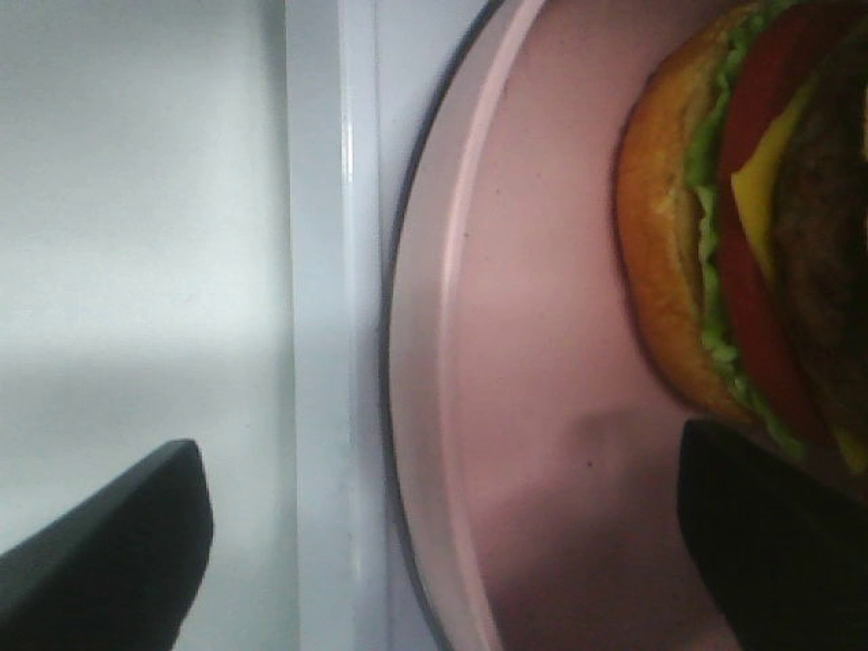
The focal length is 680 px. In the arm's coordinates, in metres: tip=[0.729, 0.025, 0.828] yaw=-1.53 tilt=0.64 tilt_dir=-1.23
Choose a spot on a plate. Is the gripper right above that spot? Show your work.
Plate: at (537, 423)
Where the gripper would land: (382, 476)
Offset right in the picture: about 0.040 m
Offset up in the picture: about 0.004 m
Picture right, in the arm's axes = (cos(yaw), sin(yaw)) = (cos(-1.53), sin(-1.53)) = (0.041, -0.999)
Picture up, in the arm's axes = (-sin(yaw), cos(yaw)) = (0.999, 0.041)
Move = offset right * picture right + offset up * picture up = 0.040 * (0.041, -0.999) + 0.004 * (0.999, 0.041) = (0.006, -0.040) m
Target = tip + move = (0.729, 0.025) + (0.006, -0.040) = (0.735, -0.015) m
Distance to move = sqrt(0.006^2 + (-0.040)^2) = 0.040 m
Lined up (within 0.02 m)? 0.040 >= 0.02, so no
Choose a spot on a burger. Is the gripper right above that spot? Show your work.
Burger: at (742, 170)
Where the gripper would land: (382, 476)
Offset right in the picture: about 0.065 m
Offset up in the picture: about 0.061 m
Picture right, in the arm's axes = (cos(yaw), sin(yaw)) = (cos(-1.53), sin(-1.53)) = (0.041, -0.999)
Picture up, in the arm's axes = (-sin(yaw), cos(yaw)) = (0.999, 0.041)
Move = offset right * picture right + offset up * picture up = 0.065 * (0.041, -0.999) + 0.061 * (0.999, 0.041) = (0.064, -0.062) m
Target = tip + move = (0.729, 0.025) + (0.064, -0.062) = (0.793, -0.037) m
Distance to move = sqrt(0.064^2 + (-0.062)^2) = 0.089 m
Lined up (within 0.02 m)? 0.089 >= 0.02, so no
